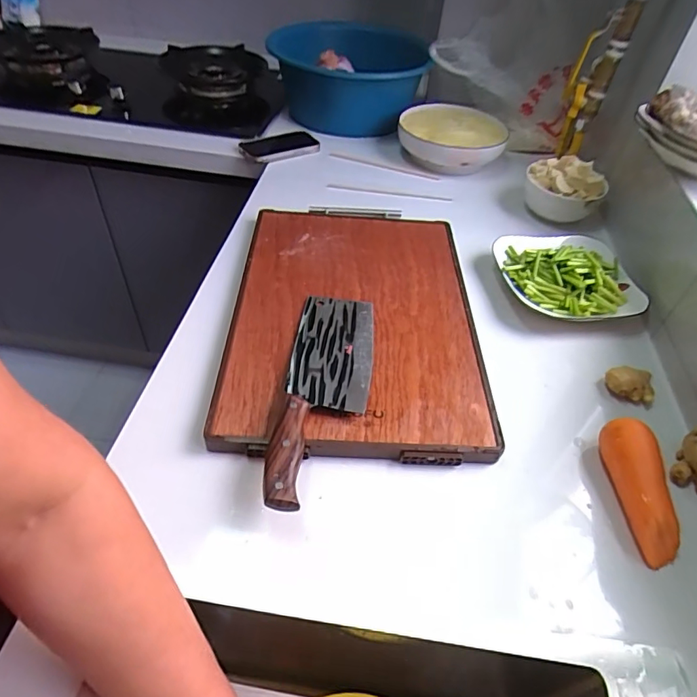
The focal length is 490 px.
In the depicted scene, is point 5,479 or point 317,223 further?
point 317,223

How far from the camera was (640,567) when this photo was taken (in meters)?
0.441

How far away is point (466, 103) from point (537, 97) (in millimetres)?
136

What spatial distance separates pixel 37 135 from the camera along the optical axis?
3.310ft

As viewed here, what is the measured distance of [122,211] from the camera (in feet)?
3.697

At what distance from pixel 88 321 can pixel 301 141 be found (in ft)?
2.866

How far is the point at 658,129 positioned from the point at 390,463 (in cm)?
58.4

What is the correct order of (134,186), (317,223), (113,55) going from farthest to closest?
(113,55), (134,186), (317,223)

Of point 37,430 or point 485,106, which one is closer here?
point 37,430

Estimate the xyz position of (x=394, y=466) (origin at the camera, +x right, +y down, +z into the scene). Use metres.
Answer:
(0.046, 0.118, 0.488)

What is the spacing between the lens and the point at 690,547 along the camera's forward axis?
0.442 m

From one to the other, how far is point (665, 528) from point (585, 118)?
689 mm

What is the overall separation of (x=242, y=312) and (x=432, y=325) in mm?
235

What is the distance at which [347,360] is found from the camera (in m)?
0.543

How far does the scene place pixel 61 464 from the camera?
0.904 feet

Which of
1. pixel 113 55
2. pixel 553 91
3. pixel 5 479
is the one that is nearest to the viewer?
pixel 5 479

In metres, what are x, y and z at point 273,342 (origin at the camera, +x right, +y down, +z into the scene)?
(-0.087, -0.007, 0.567)

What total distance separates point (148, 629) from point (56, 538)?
0.079m

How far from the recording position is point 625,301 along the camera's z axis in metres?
0.663

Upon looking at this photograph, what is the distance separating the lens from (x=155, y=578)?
30.6 cm

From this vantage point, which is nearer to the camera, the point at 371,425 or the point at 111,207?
the point at 371,425

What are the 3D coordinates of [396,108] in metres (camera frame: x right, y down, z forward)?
(0.099, -0.493, 1.001)

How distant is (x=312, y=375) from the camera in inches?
20.70
